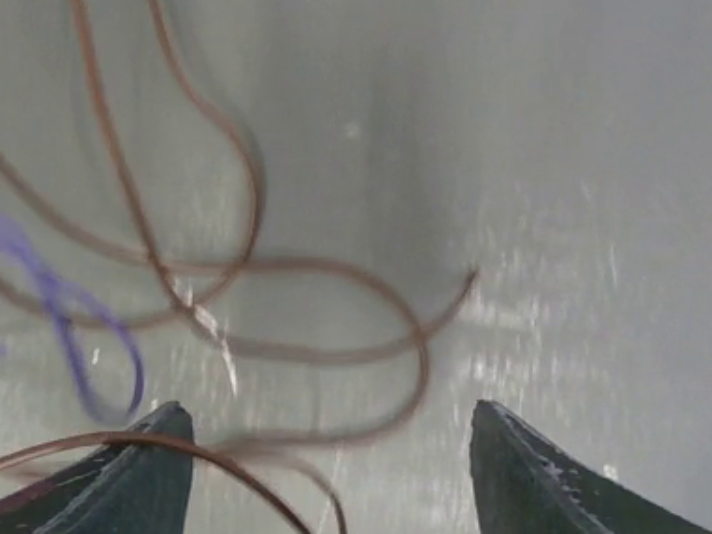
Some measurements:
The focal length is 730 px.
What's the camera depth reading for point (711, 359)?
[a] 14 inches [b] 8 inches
[b] 8 inches
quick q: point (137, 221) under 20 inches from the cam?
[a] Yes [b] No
[a] Yes
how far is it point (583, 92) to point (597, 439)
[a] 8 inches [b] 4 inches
[b] 4 inches
